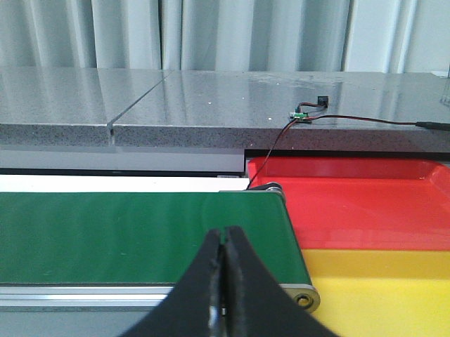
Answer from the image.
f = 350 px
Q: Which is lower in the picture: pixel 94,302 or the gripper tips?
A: pixel 94,302
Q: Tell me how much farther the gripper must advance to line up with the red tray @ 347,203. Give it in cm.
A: 36.9
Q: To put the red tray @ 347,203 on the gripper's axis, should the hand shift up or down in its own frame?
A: down
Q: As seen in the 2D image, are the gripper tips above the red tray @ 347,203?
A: no
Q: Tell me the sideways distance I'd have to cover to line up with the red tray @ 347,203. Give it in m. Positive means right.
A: 0.182
